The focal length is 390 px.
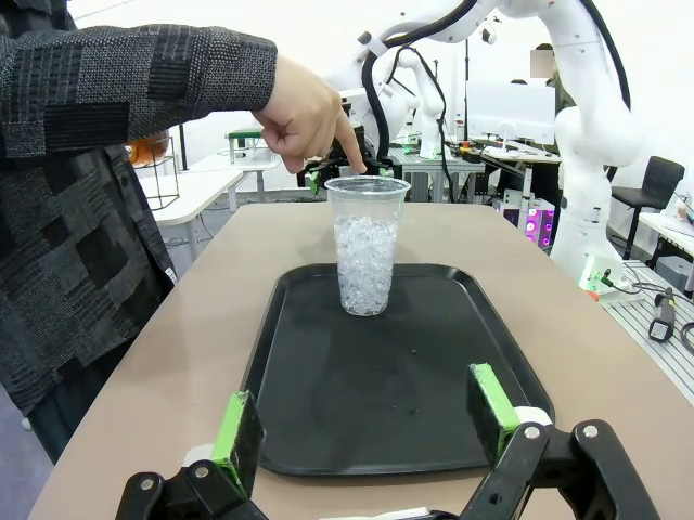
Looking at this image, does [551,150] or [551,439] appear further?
[551,150]

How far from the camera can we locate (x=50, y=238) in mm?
338

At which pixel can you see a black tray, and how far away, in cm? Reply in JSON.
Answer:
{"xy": [326, 412], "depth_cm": 31.8}

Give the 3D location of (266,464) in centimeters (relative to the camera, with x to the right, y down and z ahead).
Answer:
(-5.9, 14.2, 25.4)

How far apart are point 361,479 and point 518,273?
417mm

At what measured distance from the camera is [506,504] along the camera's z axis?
67 millimetres

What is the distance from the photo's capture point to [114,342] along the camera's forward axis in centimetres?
42.1

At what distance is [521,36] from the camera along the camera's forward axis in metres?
2.952

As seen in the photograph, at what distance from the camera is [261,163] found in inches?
92.32

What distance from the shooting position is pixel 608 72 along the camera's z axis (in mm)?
554

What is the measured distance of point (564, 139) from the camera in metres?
0.721

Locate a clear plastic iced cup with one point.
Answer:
(364, 247)

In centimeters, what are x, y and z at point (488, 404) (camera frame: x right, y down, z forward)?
(4.4, 4.3, 11.2)

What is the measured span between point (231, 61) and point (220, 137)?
346.6 cm

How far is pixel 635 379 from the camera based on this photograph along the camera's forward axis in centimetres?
32.8

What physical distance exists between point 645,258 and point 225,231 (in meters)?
3.338

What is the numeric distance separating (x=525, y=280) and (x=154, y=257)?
558mm

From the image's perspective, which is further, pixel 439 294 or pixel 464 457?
pixel 439 294

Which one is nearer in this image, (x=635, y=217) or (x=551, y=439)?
(x=551, y=439)
